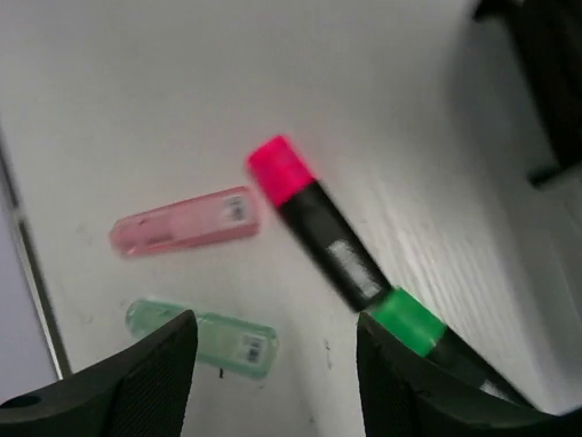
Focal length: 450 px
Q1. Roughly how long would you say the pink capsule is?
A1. 86mm

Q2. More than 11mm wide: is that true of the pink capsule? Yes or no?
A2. yes

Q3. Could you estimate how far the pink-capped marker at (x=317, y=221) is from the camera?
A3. 237mm

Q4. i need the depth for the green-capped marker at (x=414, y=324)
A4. 231mm

